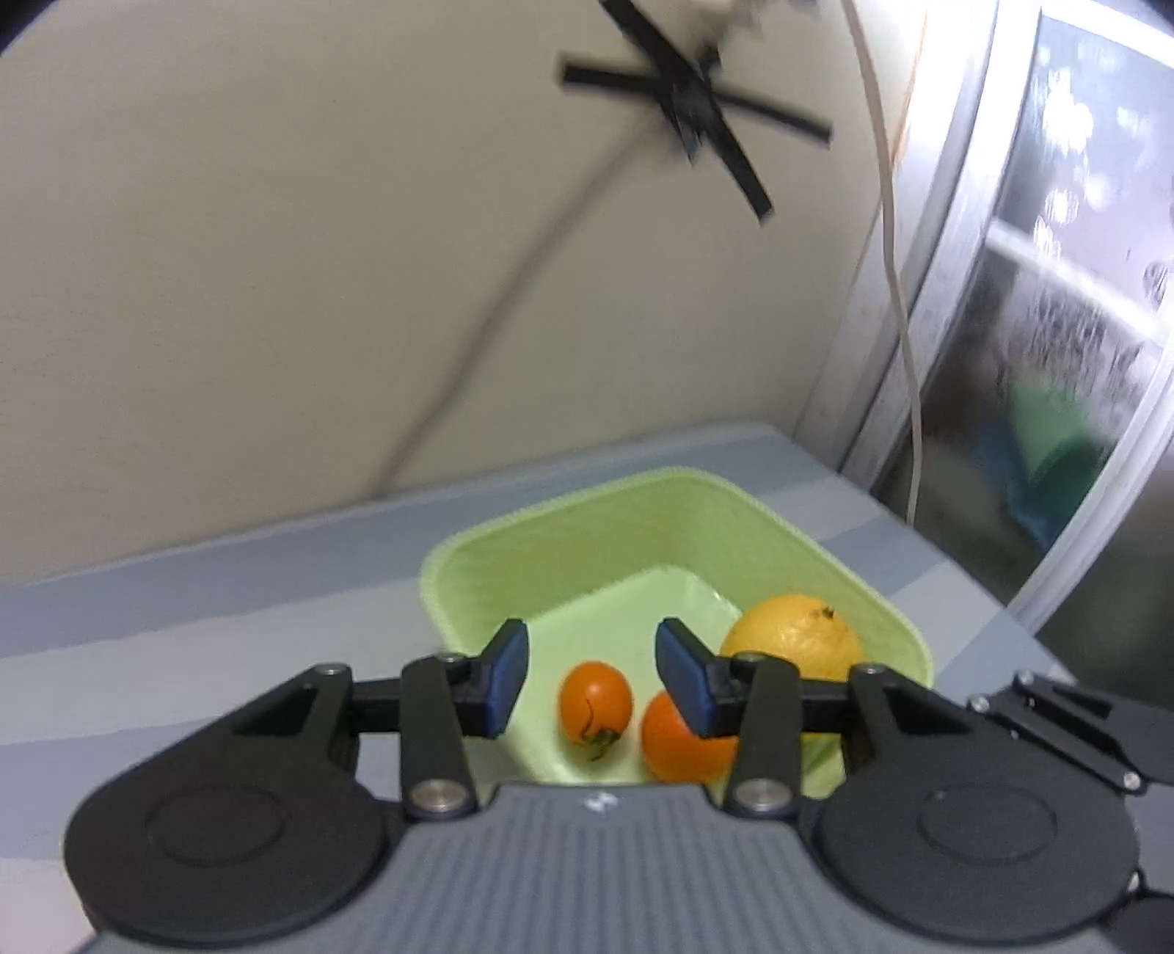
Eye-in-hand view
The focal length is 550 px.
the orange tomato width (real) (inches): 1.2
true distance the light green basket seen at (558, 544) to the large yellow citrus seen at (797, 635) (inches): 4.4
